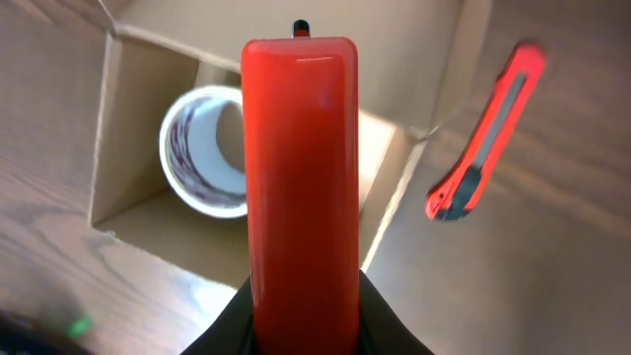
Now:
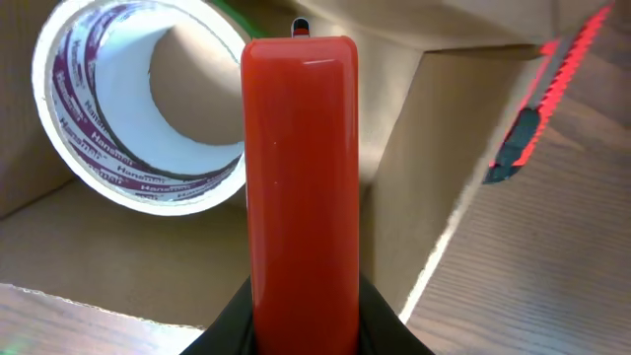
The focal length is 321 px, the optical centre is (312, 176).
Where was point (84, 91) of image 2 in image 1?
[182, 140]
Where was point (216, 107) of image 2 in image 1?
hidden
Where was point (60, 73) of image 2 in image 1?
[173, 130]
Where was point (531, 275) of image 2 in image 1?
[491, 302]
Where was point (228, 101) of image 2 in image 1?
hidden
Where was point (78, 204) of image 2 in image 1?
[164, 205]
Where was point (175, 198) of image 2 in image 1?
[223, 206]
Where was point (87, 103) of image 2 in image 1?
[182, 146]
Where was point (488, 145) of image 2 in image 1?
[395, 189]
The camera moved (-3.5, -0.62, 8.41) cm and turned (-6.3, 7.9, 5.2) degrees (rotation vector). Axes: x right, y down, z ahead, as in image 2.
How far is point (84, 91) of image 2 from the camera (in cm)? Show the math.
Match in image 1: (182, 140)
Lens distortion: small
Corrected for the turn = (182, 140) rotated by (6.3, -7.9, -5.2) degrees = (119, 115)
Parallax in x = 119 - 84 = 35 px
Pixels from centre = 119 - 312 = -193 px
Depth = (focal length * move right - pixels from centre * move ahead) / parallax = (321 * (-3.5) - (-193) * 8.41) / 35 = (-1123.5 - (-1623.13)) / 35 = 499.63 / 35 = 14.3 cm
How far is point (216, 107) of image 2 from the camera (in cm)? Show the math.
Match in image 1: hidden, so can't triangulate
Depth by eye ~ 19.7 cm
